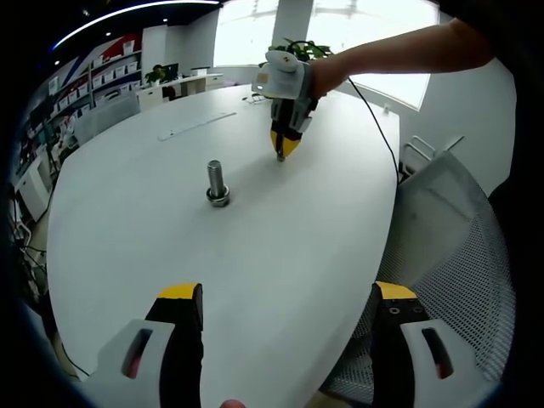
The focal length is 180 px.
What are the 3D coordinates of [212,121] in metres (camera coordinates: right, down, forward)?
(-0.223, -0.281, 0.506)

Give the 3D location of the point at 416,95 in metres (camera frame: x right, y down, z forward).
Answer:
(1.691, -1.422, 1.449)

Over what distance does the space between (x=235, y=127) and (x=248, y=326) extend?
0.497 meters

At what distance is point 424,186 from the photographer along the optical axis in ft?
0.914

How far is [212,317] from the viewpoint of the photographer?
14.6cm

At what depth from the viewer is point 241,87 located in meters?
1.053

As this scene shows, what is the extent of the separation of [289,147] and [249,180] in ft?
0.314

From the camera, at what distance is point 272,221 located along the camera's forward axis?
0.805 ft

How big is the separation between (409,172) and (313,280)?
1508mm

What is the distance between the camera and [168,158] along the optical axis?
332mm

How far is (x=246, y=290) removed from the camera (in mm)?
173

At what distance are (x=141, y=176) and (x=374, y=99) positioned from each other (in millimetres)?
2528

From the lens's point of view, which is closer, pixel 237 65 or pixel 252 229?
pixel 252 229

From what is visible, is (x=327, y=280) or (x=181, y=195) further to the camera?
(x=181, y=195)

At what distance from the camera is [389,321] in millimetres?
63

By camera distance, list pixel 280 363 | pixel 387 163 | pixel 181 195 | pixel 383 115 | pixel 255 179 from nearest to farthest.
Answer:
1. pixel 280 363
2. pixel 181 195
3. pixel 255 179
4. pixel 387 163
5. pixel 383 115

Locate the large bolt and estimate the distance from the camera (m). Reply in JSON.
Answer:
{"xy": [216, 183], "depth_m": 0.229}

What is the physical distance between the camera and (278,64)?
17.3cm
